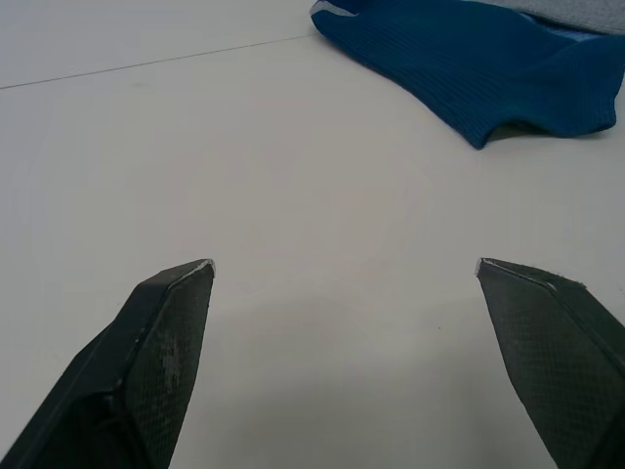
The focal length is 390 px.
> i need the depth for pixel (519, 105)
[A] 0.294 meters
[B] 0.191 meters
[B]
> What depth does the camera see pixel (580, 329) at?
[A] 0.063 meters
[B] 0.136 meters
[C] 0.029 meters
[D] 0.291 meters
[A]
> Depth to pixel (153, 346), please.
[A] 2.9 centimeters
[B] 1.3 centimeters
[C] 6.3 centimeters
[C]
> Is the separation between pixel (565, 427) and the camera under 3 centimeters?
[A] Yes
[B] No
[B]
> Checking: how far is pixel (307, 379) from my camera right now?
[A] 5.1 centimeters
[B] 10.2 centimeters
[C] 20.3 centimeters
[B]
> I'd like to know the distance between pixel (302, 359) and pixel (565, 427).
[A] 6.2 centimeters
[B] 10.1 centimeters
[A]
